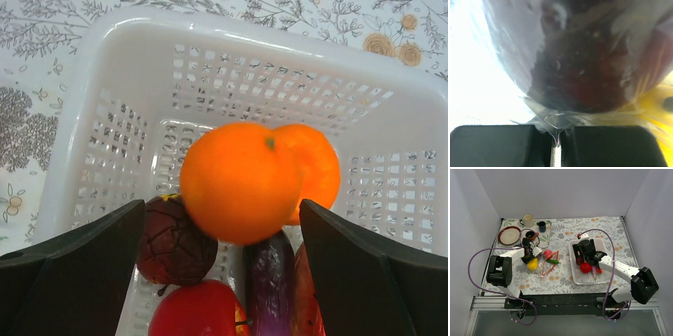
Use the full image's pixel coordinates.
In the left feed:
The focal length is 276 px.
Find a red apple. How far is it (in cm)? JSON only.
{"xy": [196, 311], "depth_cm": 18.4}
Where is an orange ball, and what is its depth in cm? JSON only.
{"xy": [242, 183], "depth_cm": 15.7}
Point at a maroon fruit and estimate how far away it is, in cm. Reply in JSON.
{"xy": [175, 245], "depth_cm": 19.0}
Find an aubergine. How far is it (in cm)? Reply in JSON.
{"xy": [269, 287], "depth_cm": 21.9}
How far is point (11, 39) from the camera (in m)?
0.247
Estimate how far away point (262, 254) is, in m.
0.222
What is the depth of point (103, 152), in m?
0.181
